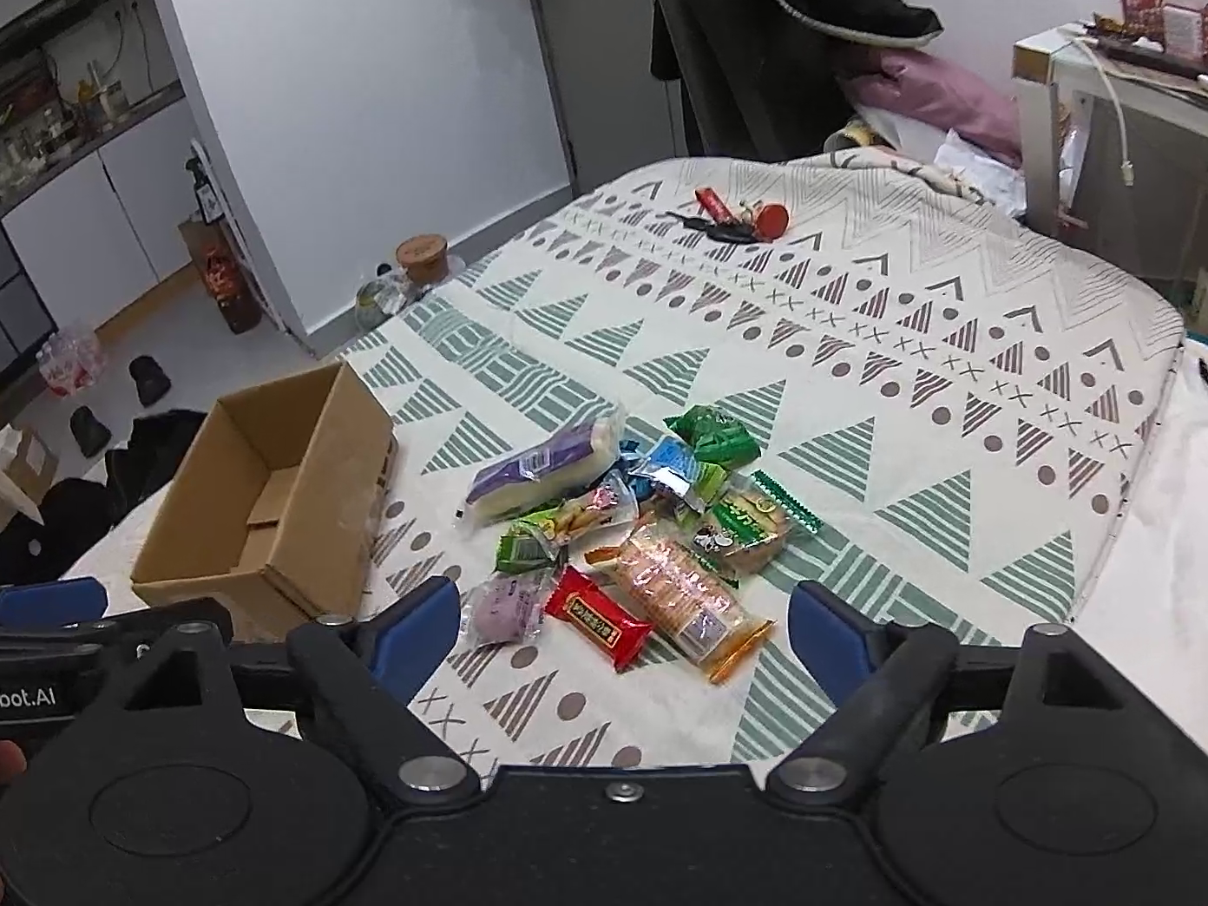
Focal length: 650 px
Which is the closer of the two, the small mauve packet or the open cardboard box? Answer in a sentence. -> Comparing the small mauve packet and the open cardboard box, the smaller distance from the camera belongs to the small mauve packet.
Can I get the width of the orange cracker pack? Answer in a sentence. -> The width of the orange cracker pack is 4.4 cm.
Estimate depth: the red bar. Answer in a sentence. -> The red bar has a depth from the camera of 35.8 cm.
